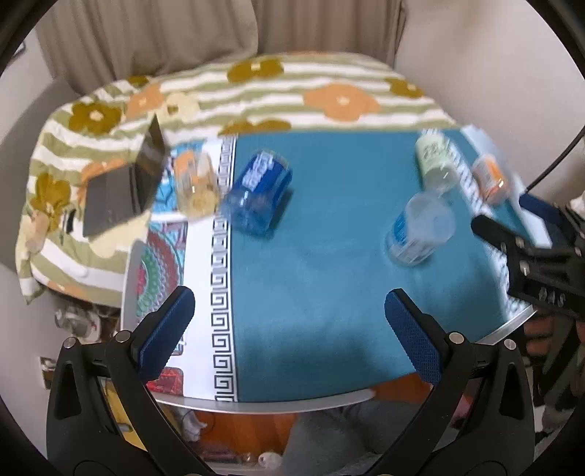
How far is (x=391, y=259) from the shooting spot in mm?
268

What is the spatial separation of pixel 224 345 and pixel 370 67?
132.0cm

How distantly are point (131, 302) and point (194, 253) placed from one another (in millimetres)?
109

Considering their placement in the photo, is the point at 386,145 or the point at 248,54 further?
the point at 248,54

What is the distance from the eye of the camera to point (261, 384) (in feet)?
0.649

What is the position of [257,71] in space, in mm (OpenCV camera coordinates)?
(-154, -691, 840)

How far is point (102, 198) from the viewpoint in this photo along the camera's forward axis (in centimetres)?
52.7

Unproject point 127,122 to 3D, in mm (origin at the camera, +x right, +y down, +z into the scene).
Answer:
(-743, -469, 745)

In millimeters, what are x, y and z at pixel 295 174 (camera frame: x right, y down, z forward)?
(6, -76, 333)

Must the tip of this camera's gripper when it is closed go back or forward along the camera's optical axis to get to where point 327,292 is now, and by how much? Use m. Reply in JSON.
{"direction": "forward", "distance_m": 0.120}

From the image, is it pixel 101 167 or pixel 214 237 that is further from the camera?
pixel 101 167

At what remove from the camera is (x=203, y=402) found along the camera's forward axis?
17.3cm

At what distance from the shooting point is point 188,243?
28.0 centimetres

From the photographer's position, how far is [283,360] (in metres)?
0.213

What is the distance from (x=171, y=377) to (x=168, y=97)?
106.3 centimetres

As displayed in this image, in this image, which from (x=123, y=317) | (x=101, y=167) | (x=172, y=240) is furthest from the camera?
(x=101, y=167)

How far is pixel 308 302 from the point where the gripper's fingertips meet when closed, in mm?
127

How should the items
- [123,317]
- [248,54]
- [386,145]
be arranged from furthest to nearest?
1. [248,54]
2. [386,145]
3. [123,317]

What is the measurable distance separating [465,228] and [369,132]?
9.73 inches

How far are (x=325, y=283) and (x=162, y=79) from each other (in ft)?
4.101

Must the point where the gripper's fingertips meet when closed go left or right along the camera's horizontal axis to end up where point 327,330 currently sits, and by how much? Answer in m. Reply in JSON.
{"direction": "right", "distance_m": 0.040}

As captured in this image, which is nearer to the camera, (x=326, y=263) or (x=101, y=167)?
(x=326, y=263)

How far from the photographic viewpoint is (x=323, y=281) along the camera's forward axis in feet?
0.843

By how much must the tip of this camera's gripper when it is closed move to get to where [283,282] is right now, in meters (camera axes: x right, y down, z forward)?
(-0.009, 0.031, 0.126)

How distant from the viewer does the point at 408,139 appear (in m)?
0.382

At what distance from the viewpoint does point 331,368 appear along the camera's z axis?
0.207 metres

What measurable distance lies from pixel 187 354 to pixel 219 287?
3.68 inches
